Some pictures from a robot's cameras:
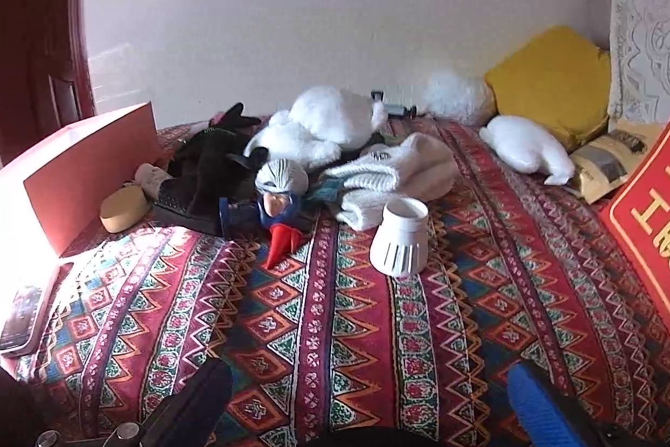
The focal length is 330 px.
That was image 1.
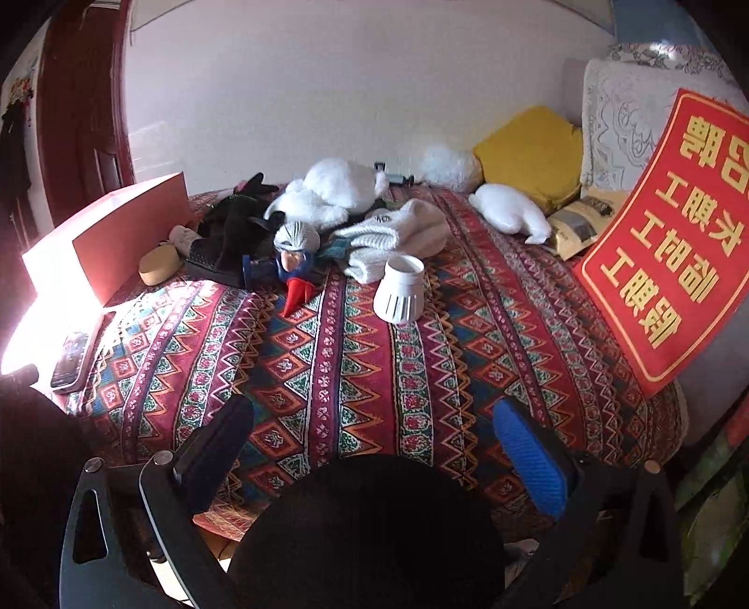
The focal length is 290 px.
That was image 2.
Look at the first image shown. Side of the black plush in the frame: left.
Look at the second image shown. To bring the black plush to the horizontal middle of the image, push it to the right.
